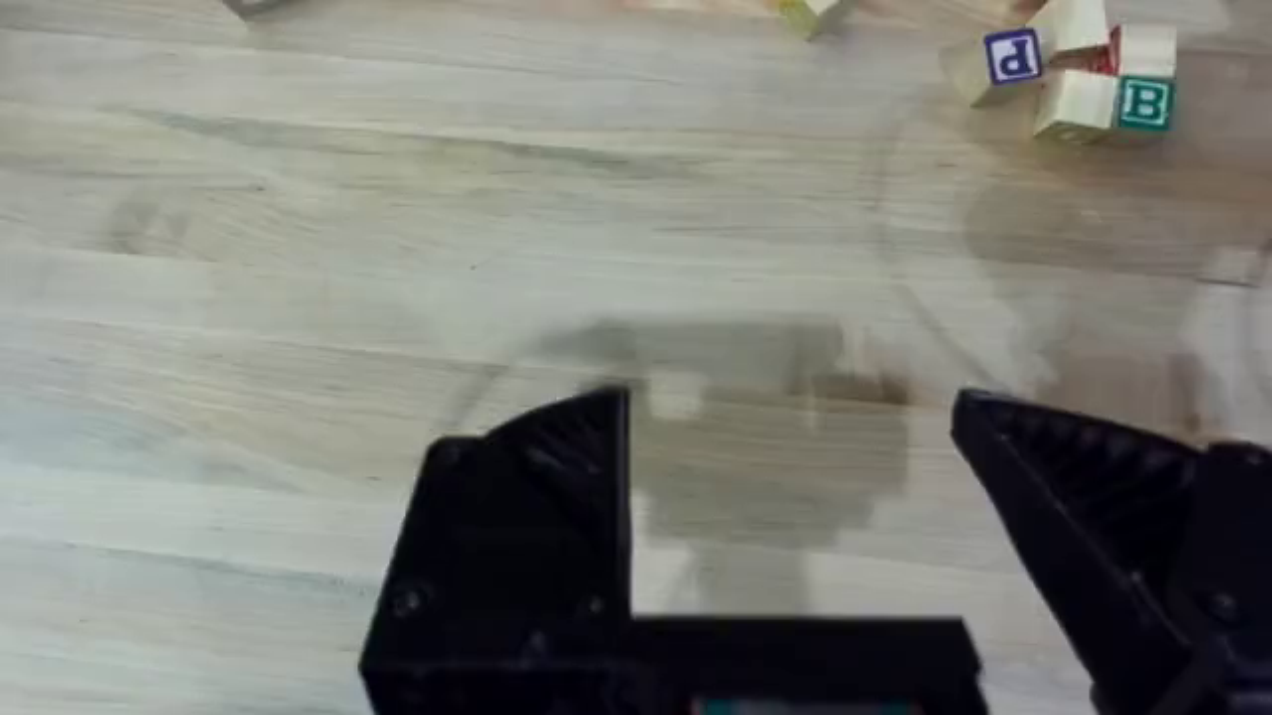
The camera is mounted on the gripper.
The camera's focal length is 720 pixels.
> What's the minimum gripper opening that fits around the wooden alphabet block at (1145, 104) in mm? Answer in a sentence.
For the wooden alphabet block at (1145, 104), the width is 29 mm.
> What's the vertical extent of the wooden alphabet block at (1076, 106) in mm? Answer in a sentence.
The wooden alphabet block at (1076, 106) rises 30 mm from the work surface.
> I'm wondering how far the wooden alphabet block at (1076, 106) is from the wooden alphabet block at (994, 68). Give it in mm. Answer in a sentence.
The real-world distance between the wooden alphabet block at (994, 68) and the wooden alphabet block at (1076, 106) is approximately 49 mm.
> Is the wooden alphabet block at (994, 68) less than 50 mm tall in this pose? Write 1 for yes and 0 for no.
1
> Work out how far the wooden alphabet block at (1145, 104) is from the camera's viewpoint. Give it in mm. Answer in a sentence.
The wooden alphabet block at (1145, 104) appears at a camera distance of 398 mm.
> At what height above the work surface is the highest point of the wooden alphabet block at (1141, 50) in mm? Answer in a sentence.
Measured up from the work surface, the highest point of the wooden alphabet block at (1141, 50) is at 30 mm.
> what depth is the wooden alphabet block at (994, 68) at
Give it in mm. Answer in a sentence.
The image puts the wooden alphabet block at (994, 68) at a depth of 403 mm.
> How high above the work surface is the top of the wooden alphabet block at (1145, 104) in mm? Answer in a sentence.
The top of the wooden alphabet block at (1145, 104) is 31 mm above the work surface.
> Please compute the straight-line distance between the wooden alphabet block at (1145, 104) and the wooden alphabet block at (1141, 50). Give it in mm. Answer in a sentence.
Measured in 3D, the distance from the wooden alphabet block at (1145, 104) to the wooden alphabet block at (1141, 50) is 30 mm.
